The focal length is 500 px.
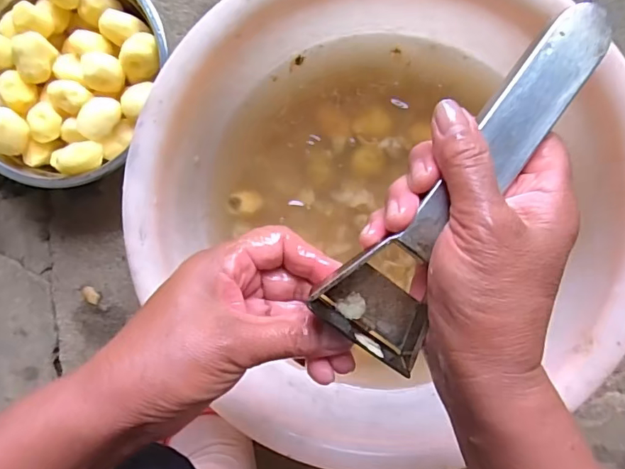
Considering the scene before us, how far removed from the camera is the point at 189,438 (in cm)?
42.0

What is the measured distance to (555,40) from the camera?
0.238 meters

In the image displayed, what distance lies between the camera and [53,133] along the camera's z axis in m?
0.428

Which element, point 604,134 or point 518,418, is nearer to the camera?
point 518,418

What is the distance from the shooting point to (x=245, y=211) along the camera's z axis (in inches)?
17.19

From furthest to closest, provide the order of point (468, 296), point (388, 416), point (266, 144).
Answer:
point (266, 144), point (388, 416), point (468, 296)

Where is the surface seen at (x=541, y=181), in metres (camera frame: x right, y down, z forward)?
(0.106, -0.024, 0.231)

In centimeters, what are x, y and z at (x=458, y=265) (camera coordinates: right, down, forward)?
(6.2, 1.3, 21.0)

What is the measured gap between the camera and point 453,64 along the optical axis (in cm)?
41.2

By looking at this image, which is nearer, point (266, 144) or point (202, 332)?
point (202, 332)

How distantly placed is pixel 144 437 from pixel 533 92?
24.7 cm

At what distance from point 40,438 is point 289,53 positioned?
0.326 metres

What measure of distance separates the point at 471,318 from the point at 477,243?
0.031 m

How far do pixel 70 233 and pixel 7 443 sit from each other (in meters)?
0.315

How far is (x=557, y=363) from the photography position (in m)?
0.356

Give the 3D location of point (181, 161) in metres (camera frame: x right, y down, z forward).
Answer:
(-0.103, -0.057, 0.388)

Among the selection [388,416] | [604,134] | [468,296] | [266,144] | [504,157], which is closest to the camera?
[468,296]

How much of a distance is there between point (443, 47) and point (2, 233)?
0.458 metres

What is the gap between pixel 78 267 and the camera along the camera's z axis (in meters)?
0.487

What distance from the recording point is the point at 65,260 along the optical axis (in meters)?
0.487

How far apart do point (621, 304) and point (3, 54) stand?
51.6cm

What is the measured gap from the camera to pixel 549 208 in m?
0.219

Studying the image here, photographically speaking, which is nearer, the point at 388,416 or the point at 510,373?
the point at 510,373
